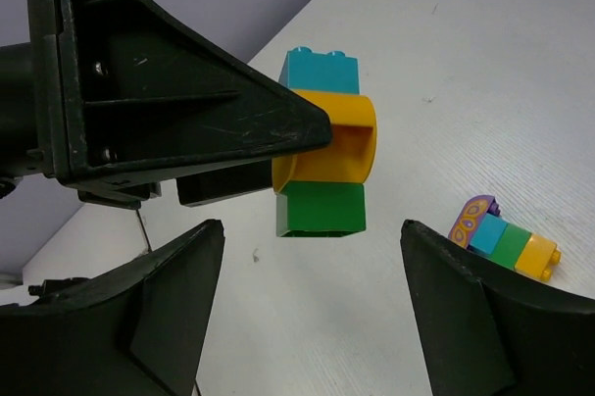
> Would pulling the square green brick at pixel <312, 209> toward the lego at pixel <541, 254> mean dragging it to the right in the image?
Yes.
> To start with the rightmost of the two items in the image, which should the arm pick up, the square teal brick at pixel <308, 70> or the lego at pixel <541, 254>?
The lego.
